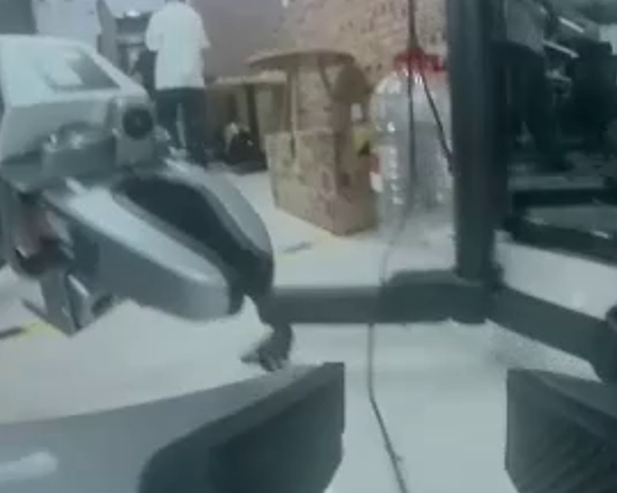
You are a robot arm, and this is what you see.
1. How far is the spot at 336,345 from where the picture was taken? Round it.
20 inches
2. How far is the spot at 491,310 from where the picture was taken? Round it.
13 inches
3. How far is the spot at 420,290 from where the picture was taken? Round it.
14 inches
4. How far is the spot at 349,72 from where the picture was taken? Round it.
72 inches
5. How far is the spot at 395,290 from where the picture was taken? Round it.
15 inches
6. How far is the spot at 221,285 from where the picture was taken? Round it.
5 inches
